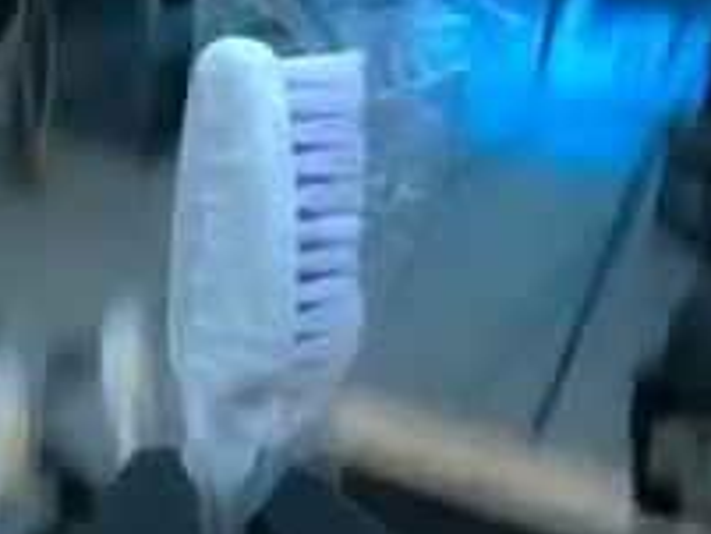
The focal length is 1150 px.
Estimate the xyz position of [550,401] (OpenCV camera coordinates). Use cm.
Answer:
(47.7, 34.6, 308.7)

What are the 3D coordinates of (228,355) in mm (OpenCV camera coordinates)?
(-11, 7, 93)

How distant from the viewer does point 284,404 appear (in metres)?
0.094

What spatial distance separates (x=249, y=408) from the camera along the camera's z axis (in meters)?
0.093

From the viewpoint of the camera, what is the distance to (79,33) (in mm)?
4455

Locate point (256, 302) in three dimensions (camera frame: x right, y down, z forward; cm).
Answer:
(-0.8, 0.3, 9.3)

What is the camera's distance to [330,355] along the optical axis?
9.5cm

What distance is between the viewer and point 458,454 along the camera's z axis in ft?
2.383

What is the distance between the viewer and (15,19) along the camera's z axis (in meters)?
4.412

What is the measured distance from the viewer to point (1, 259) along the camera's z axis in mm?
3441

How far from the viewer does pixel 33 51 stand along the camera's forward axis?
444.1 cm

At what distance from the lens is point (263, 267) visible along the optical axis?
93mm
